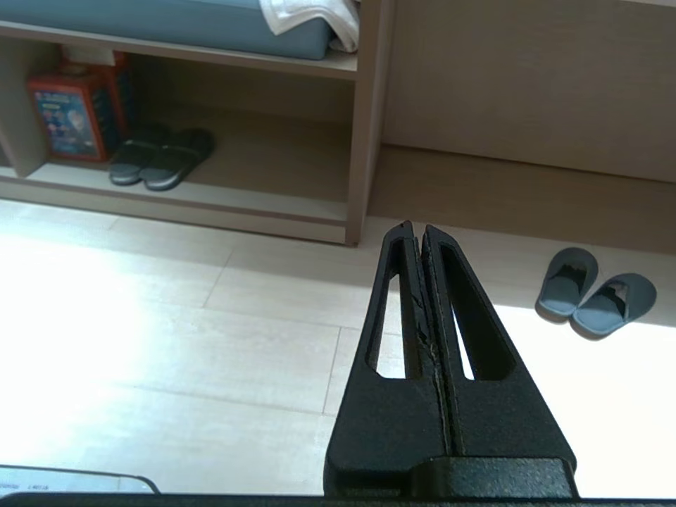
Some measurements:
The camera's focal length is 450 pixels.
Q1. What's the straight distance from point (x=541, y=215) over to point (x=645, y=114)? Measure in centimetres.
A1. 45.9 cm

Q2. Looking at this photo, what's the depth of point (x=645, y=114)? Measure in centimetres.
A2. 126.9 cm

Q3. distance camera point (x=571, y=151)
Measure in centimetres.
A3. 139.4 cm

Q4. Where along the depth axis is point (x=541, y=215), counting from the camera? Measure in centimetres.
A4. 124.3 cm

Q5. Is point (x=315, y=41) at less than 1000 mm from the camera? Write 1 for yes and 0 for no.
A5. 1

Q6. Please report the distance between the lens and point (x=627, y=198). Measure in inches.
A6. 52.0 in

